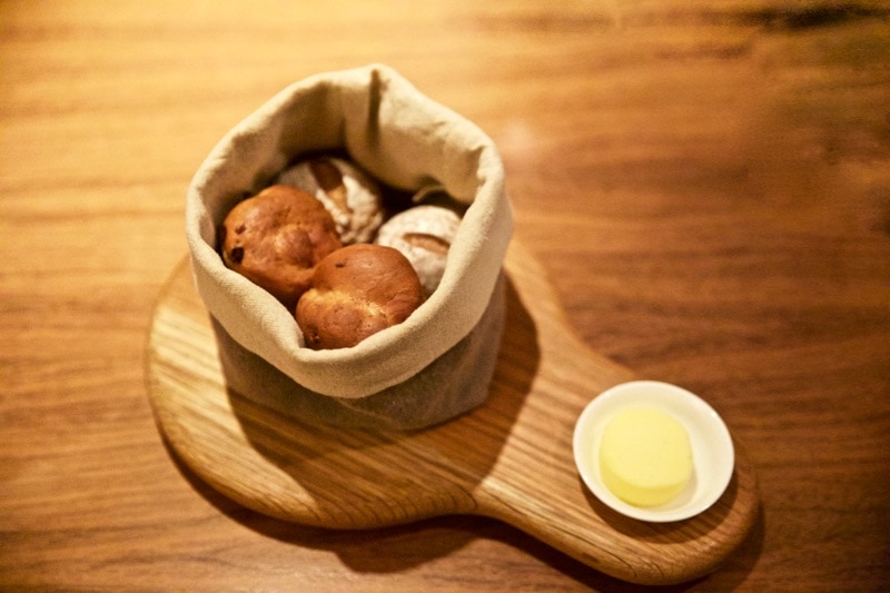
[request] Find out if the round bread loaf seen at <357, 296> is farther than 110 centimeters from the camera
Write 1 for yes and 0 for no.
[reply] 0
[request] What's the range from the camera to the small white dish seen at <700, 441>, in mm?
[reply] The depth is 518 millimeters.
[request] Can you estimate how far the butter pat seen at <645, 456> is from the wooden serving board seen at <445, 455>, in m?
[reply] I get 0.110 meters.
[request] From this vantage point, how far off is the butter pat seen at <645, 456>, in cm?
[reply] Somewhere near 48.9 centimeters.
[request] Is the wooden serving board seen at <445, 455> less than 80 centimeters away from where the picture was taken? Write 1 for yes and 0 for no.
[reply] 1
